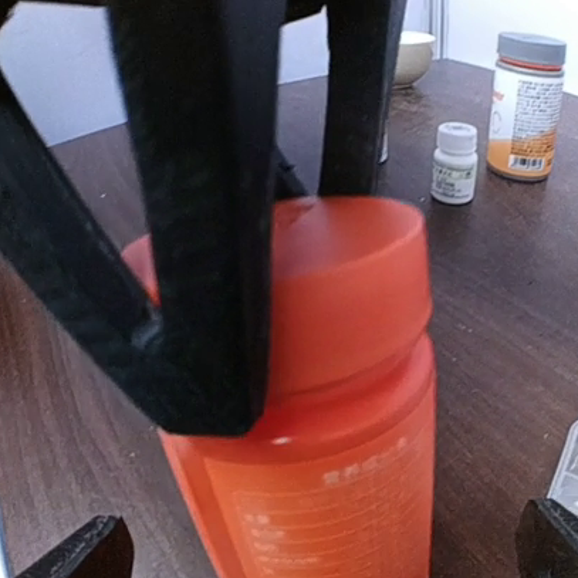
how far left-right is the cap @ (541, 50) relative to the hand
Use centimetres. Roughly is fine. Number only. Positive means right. 15
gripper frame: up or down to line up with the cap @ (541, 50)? up
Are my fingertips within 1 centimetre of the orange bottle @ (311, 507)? no
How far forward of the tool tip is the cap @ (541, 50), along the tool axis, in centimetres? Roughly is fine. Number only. 26
